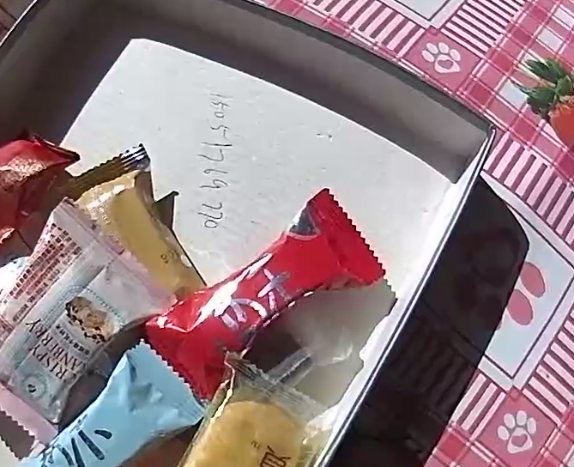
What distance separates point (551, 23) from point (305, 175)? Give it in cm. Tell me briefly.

Just about 16.7 centimeters.

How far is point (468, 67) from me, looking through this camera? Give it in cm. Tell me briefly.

Close to 23.0 centimeters.

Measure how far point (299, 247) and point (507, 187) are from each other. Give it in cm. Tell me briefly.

Somewhere around 10.0 centimeters.

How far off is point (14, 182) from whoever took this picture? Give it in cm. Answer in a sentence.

It's 19.2 centimeters away.

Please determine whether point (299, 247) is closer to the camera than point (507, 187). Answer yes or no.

yes

